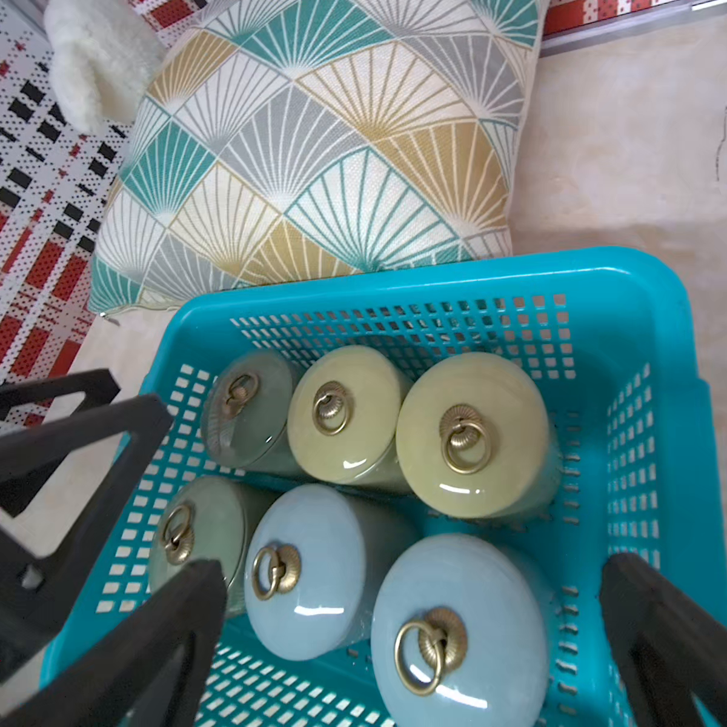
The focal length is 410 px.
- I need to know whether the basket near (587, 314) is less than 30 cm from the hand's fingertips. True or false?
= true
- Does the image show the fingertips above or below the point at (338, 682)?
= above
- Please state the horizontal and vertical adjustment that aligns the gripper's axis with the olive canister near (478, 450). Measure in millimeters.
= right by 34; down by 36
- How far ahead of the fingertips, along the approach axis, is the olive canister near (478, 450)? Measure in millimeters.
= 94
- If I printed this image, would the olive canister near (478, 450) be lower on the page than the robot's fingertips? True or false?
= false
